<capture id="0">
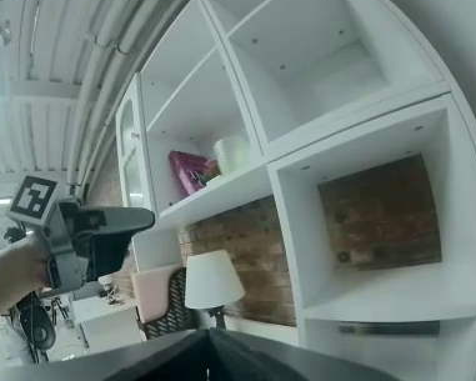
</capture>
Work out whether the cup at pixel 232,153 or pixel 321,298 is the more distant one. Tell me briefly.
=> Farther: the cup at pixel 232,153
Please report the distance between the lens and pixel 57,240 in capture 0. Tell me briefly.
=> About 15.3 cm from the camera.
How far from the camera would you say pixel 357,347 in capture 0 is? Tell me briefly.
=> Approximately 34.5 cm.
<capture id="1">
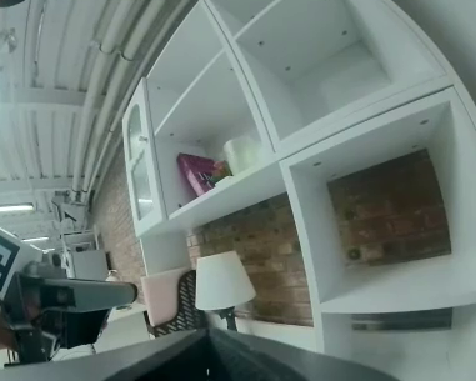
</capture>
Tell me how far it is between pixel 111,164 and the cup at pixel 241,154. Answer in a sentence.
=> It's about 229.2 cm.
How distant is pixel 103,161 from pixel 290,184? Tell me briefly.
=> Straight line: 251.7 cm.
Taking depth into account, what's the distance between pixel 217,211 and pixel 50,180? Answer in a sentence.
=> They're about 348.0 cm apart.
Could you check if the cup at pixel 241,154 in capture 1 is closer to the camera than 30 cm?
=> no
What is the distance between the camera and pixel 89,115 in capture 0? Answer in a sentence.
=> It's roughly 154.3 cm from the lens.
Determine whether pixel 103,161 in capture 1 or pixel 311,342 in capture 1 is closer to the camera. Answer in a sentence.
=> The nearer one is pixel 311,342 in capture 1.
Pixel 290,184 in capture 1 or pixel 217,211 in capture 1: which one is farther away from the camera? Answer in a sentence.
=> Pixel 217,211 in capture 1 is the farther one.
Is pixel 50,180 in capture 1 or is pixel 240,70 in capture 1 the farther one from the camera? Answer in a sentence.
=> It's pixel 50,180 in capture 1.
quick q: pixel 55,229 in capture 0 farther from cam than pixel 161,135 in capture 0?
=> no
